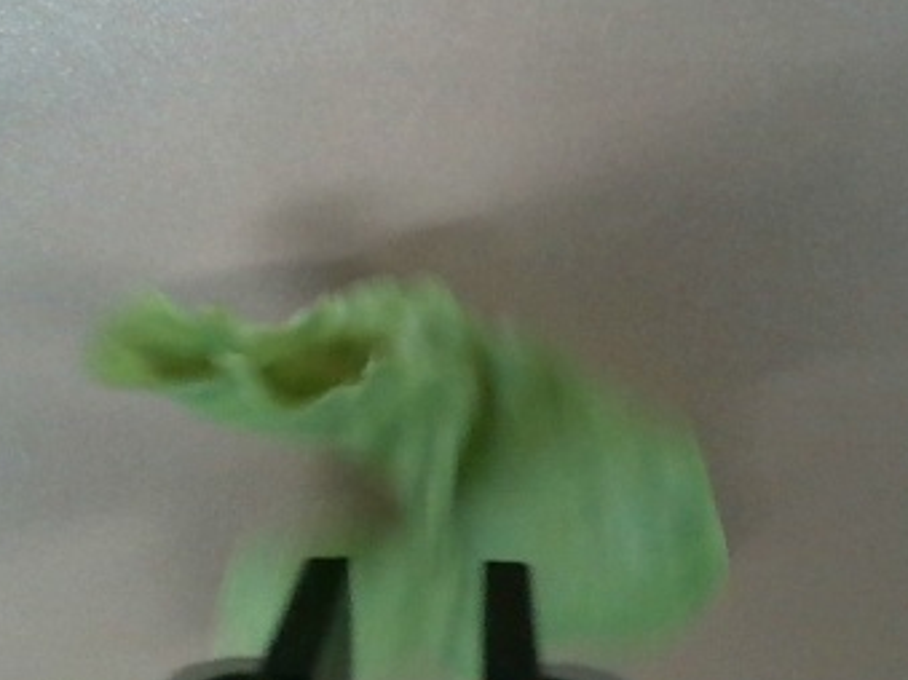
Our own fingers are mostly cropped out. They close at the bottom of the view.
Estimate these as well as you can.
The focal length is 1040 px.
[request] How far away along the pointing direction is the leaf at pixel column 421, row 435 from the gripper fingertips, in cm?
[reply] 5.5 centimetres
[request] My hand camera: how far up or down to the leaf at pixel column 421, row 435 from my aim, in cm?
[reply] 2.1 centimetres up
